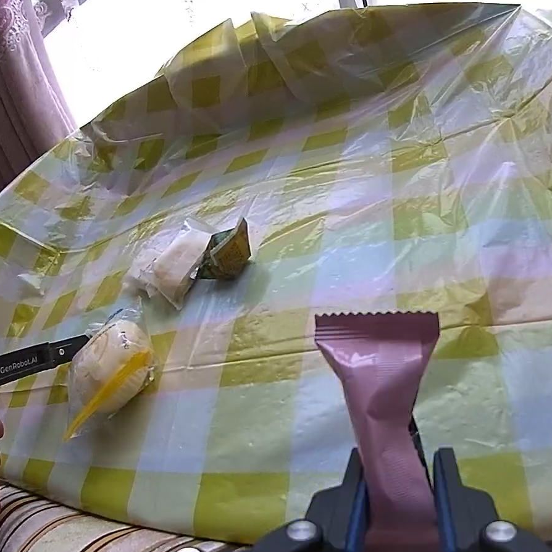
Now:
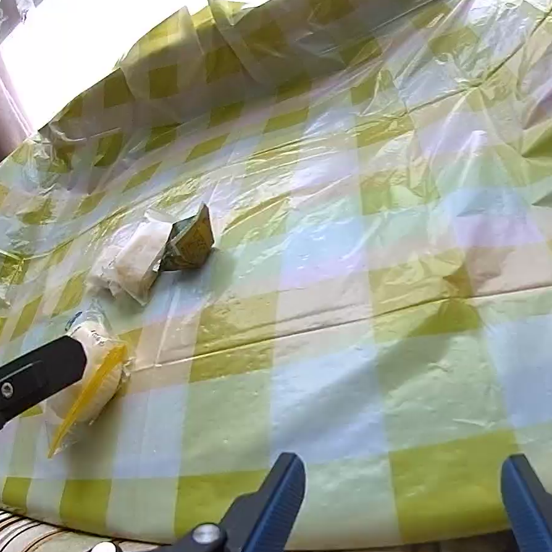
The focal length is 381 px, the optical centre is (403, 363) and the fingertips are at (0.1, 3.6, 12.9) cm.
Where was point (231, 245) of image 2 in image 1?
[267, 260]
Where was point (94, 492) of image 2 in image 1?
[117, 481]
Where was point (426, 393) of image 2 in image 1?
[442, 413]
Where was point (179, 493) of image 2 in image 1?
[201, 488]
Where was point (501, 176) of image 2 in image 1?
[528, 208]
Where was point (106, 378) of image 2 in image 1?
[132, 375]
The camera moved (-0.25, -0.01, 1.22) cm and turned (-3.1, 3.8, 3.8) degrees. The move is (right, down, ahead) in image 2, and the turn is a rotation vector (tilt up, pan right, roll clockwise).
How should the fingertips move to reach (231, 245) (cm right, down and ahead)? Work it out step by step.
Same point in image 1: (267, 260)
Lens distortion: too large to triangulate
Depth by eye ≈ 25.5 cm
Right of the camera ≈ -12.9 cm
Down from the camera ≈ -8.8 cm
Offset = (right, down, depth) - fingertips = (-12.9, -8.8, 25.5) - (0.1, 3.6, 12.9) = (-13.0, -12.4, 12.6) cm
If I closed now, would that point be between the fingertips? no
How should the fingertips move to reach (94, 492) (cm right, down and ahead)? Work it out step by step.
Same point in image 1: (117, 481)
Lens distortion: too large to triangulate
Depth by eye ≈ 16.5 cm
Right of the camera ≈ -19.0 cm
Down from the camera ≈ 7.9 cm
Offset = (right, down, depth) - fingertips = (-19.0, 7.9, 16.5) - (0.1, 3.6, 12.9) = (-19.1, 4.3, 3.6) cm
If I closed now, would that point be between the fingertips? no
